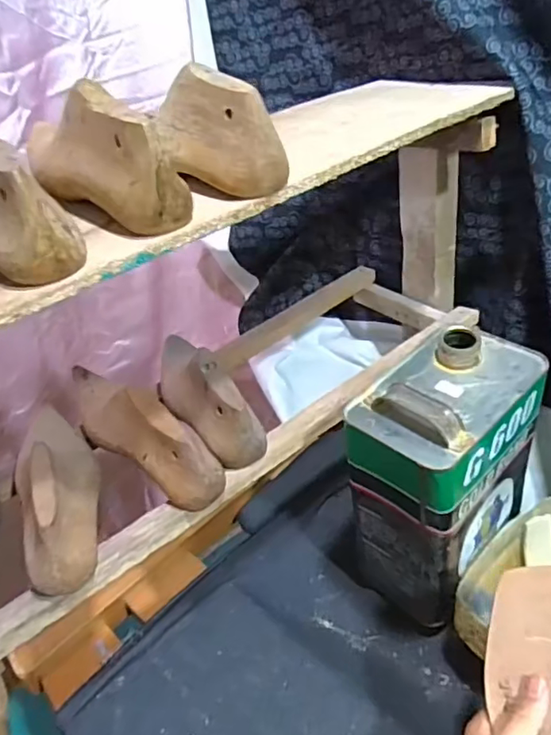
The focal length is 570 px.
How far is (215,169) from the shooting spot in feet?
1.36

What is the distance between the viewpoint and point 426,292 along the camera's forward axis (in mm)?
741

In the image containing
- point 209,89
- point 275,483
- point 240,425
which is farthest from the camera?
point 275,483

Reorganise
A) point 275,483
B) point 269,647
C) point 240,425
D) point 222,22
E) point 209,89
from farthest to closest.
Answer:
point 222,22
point 275,483
point 269,647
point 240,425
point 209,89

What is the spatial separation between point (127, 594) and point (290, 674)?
0.20 metres

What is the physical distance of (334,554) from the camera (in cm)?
65.6

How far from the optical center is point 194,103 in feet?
1.39

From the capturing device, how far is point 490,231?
0.69 m

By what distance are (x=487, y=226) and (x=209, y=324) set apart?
0.53m

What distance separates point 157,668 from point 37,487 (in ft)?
0.79

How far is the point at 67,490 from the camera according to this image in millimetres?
471

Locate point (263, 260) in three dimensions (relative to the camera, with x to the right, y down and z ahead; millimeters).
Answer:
(-18, -169, 897)

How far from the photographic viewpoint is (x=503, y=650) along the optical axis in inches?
15.00

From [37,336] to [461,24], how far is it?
2.204ft

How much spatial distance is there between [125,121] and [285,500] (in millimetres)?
485

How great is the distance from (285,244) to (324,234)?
6.1 cm

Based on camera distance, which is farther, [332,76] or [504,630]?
[332,76]

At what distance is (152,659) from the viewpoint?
56.5 centimetres

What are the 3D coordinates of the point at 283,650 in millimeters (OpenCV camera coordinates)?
(8, 282, 564)

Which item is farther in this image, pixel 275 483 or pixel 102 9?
pixel 102 9

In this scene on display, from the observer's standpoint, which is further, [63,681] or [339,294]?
[339,294]

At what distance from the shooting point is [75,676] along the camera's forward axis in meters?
0.59

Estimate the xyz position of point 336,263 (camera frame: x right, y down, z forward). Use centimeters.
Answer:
(9.4, -16.2, 87.9)
